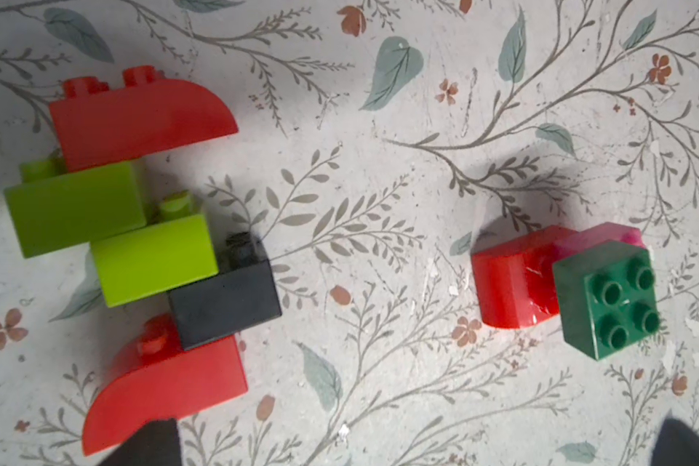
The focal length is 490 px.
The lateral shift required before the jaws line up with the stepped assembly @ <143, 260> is 7.9 centimeters to the left.
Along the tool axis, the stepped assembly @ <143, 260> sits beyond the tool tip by 5.5 centimeters.
